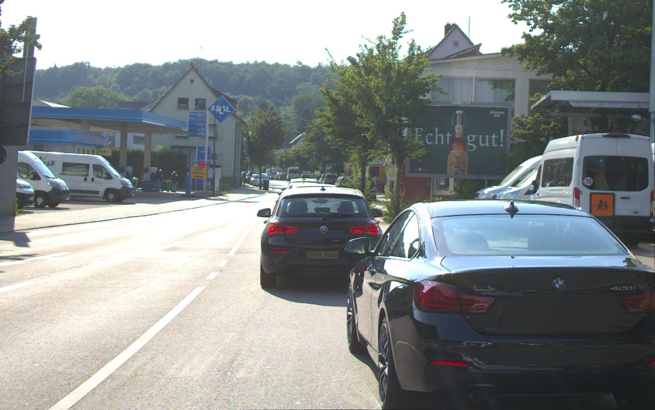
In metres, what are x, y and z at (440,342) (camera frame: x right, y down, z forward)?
(0.64, 0.78, 6.48)

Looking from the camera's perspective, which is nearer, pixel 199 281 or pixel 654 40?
pixel 199 281

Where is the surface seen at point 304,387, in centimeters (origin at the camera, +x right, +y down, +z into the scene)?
(-15, 138, 873)

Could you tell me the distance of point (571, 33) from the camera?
1616 inches

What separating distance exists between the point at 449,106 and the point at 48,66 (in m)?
14.8

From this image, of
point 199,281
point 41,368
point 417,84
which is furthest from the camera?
point 417,84

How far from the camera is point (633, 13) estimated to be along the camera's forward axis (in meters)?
40.9

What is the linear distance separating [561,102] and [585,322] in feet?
121

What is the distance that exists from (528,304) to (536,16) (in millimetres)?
40870

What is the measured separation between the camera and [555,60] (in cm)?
4273

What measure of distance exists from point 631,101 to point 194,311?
29.4 m

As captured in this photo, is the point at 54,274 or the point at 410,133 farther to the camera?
the point at 410,133

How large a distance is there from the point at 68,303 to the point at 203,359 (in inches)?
186

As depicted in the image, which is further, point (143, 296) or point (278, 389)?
point (143, 296)

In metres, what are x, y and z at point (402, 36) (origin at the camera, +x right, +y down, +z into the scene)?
(2.78, -5.91, 42.22)

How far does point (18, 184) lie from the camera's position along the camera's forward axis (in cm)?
4140

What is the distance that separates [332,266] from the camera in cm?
1543

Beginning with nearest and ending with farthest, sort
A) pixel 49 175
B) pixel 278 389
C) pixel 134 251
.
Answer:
pixel 278 389
pixel 134 251
pixel 49 175

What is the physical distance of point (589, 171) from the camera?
1093 inches

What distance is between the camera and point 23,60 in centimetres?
3223

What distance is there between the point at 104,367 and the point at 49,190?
43182 mm

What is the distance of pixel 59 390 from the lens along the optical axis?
8498mm

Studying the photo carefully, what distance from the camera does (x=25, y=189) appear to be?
4196 centimetres
